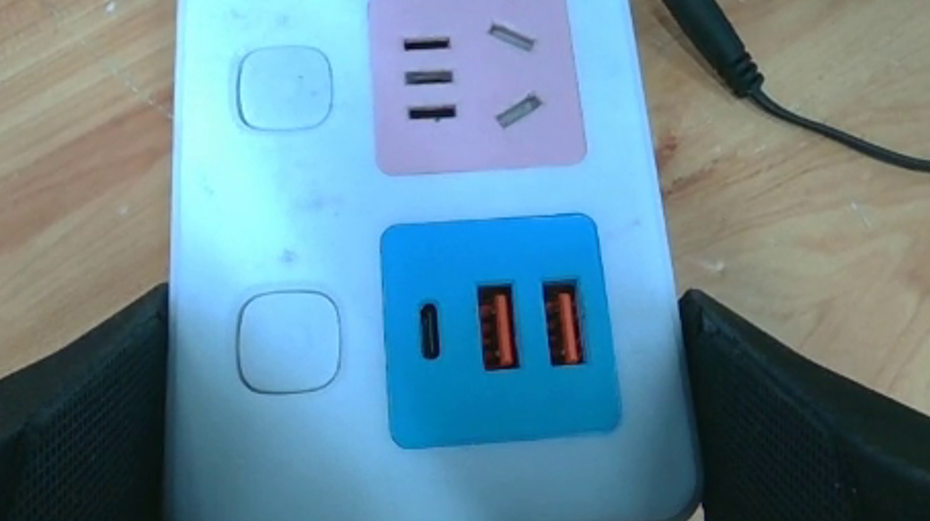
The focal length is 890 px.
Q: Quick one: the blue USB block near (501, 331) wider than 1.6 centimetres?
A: yep
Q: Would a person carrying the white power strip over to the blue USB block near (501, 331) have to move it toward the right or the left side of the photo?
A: right
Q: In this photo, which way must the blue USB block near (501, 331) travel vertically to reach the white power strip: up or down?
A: up
